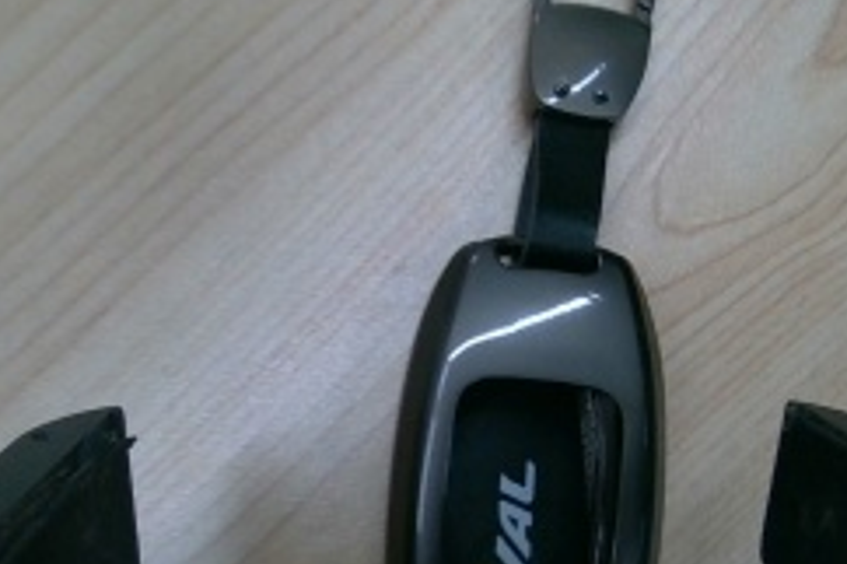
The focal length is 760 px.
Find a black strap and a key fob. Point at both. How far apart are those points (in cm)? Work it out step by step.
Black strap: pixel (558, 215), depth ≈ 12.3 cm
Key fob: pixel (526, 471), depth ≈ 11.5 cm
Gap across the image ≈ 4.1 cm
Depth gap = 12.3 − 11.5 = 0.8 cm
Straight-line distance = √(gap across the image² + depth gap²) = √(4.1² + 0.8²) = 4.2 cm
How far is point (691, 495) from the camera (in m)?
0.13
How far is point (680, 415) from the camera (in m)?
0.13
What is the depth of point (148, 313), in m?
0.14
